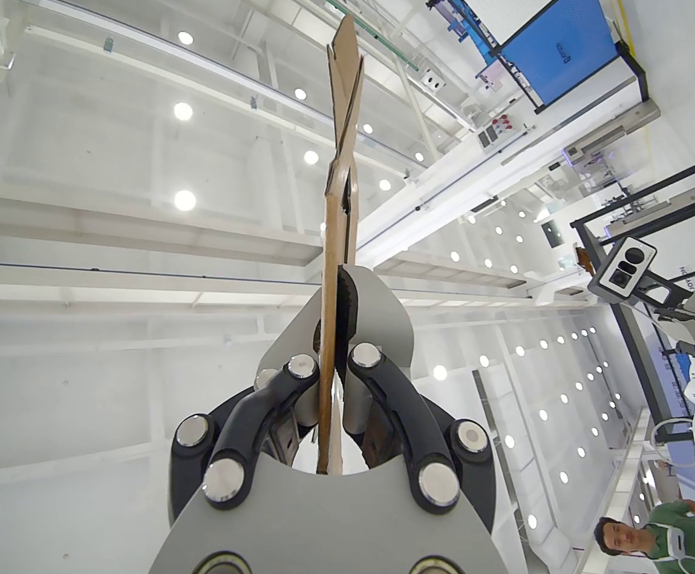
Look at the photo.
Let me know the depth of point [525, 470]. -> ~4.61 m
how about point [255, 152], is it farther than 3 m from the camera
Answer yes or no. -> Yes
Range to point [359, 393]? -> ~0.09 m
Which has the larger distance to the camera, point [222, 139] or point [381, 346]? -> Point [222, 139]
